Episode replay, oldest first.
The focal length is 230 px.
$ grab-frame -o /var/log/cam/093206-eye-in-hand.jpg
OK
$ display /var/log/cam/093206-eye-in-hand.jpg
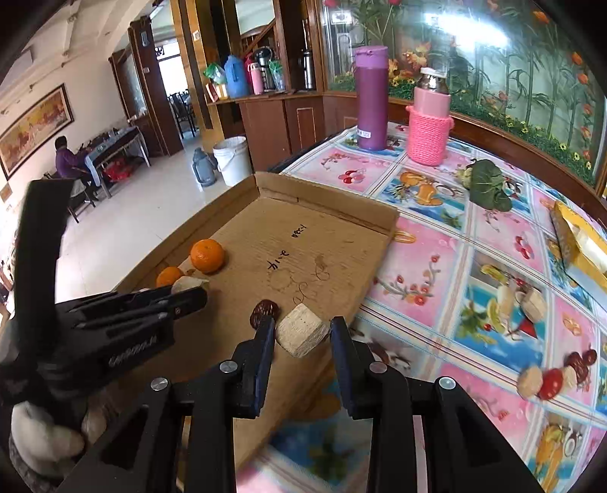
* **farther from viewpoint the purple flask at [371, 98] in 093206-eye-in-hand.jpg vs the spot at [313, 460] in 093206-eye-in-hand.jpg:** purple flask at [371, 98] in 093206-eye-in-hand.jpg
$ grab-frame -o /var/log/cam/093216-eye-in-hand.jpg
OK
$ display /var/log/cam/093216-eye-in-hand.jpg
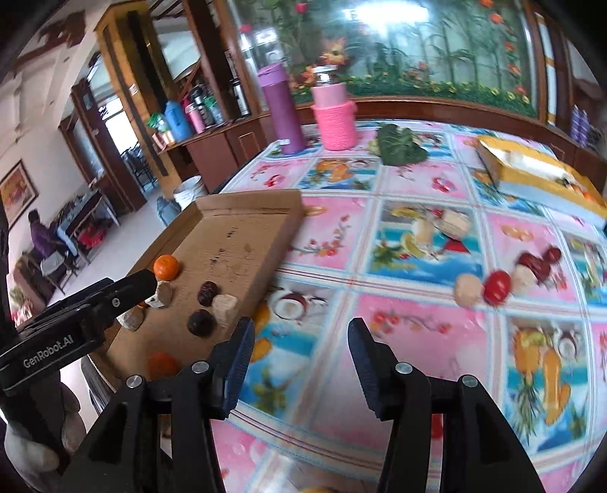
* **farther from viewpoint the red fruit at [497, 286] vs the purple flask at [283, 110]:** purple flask
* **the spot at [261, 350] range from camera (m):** 0.188
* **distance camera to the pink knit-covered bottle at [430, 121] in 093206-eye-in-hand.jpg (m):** 0.294
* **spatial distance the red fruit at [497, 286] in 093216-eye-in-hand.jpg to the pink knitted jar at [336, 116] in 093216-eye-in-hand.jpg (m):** 0.402
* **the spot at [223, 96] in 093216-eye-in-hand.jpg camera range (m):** 1.236
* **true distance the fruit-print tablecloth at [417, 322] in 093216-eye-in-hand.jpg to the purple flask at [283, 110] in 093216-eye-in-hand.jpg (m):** 0.470
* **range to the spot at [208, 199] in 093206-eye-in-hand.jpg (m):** 1.800
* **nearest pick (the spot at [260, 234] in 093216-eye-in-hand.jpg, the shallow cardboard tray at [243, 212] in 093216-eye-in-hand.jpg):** spot at [260, 234] in 093216-eye-in-hand.jpg
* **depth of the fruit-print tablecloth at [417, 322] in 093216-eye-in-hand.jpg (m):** 0.169
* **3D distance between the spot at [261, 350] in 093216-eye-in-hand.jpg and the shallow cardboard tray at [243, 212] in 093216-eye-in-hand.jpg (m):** 0.223
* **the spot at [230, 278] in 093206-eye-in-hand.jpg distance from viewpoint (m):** 0.226
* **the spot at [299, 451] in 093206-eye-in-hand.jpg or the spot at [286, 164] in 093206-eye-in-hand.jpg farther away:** spot at [286, 164] in 093206-eye-in-hand.jpg
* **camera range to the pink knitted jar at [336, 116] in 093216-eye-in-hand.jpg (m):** 0.387
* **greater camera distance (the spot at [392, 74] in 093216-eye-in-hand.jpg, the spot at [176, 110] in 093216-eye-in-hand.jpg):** spot at [176, 110] in 093216-eye-in-hand.jpg
